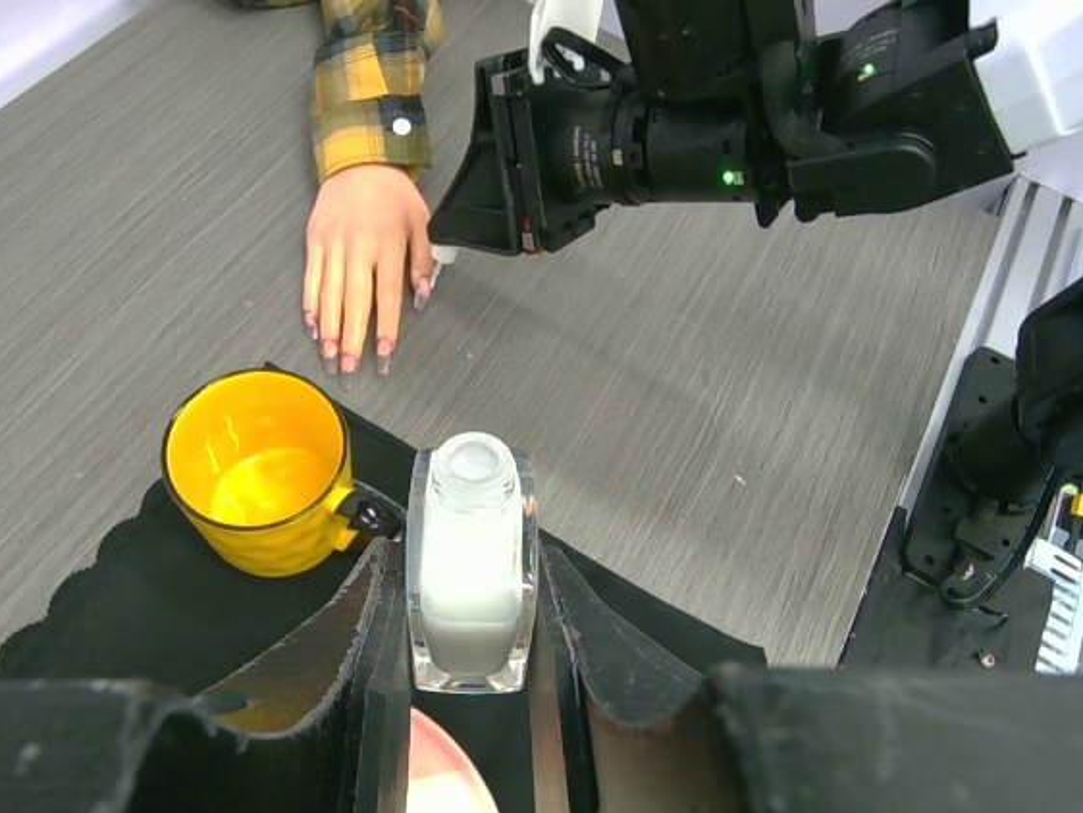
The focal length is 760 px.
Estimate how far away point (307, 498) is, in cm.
43.7
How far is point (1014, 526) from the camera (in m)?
0.47
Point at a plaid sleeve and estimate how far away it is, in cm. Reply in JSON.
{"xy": [367, 114], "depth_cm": 53.1}
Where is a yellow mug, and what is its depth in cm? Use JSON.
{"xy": [257, 444], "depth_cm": 43.0}
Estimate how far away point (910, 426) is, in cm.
51.5
